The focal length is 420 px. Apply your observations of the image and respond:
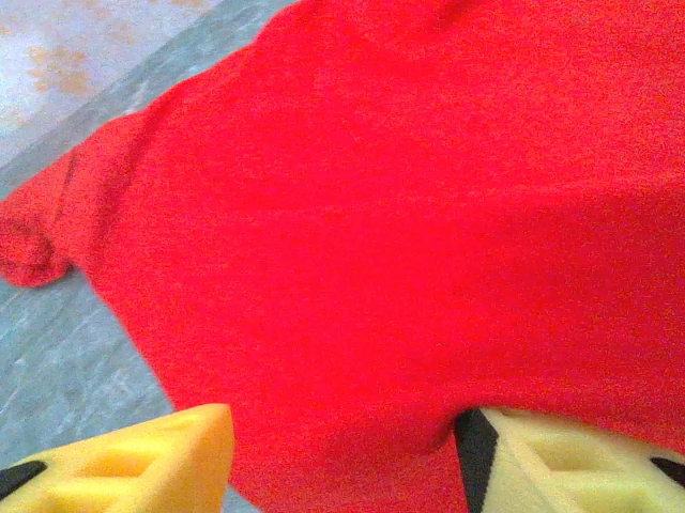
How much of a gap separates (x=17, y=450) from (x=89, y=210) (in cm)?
18.0

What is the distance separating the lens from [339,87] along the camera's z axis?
0.277m

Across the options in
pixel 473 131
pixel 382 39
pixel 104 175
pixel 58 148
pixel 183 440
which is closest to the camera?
pixel 183 440

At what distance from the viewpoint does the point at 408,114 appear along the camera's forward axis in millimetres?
258

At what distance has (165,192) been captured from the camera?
30.2cm

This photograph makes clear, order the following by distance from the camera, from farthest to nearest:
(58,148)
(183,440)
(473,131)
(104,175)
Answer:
(58,148)
(104,175)
(473,131)
(183,440)

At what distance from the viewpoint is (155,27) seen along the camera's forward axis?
0.384 m

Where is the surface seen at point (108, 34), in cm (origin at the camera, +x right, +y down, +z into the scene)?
(-20.6, -20.1, 37.6)

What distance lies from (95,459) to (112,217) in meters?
0.276

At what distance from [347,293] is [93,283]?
19.7 centimetres

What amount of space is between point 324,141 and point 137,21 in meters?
0.244

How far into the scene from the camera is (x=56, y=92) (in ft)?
1.323

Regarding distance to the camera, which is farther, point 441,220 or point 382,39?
point 382,39

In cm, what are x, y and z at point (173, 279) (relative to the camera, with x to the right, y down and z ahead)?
(-10.9, 1.5, 28.1)

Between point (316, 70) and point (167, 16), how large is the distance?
7.68 inches

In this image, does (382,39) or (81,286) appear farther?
(81,286)

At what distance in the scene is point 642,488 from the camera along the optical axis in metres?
0.057

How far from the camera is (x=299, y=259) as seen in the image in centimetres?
24.9

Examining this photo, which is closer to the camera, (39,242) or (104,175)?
(104,175)

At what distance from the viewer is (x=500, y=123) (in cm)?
23.3

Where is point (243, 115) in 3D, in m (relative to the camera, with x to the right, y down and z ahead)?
(-0.065, -0.098, 0.291)

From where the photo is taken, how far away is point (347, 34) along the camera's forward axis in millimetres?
282

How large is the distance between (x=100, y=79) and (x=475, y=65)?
0.355 meters
